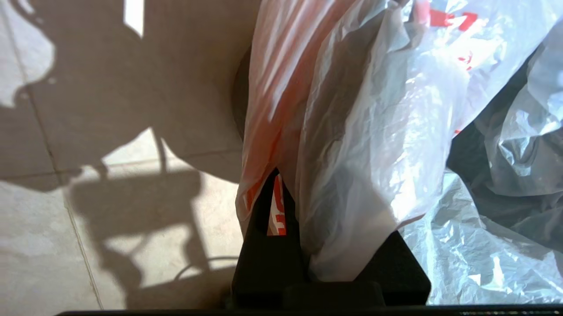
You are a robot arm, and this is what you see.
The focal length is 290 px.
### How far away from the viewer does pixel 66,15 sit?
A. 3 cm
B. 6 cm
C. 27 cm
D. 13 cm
C

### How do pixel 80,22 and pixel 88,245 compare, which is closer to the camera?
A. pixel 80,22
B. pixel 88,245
A

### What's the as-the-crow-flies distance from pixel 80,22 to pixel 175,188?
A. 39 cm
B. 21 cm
B

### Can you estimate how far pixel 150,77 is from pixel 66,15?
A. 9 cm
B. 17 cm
A

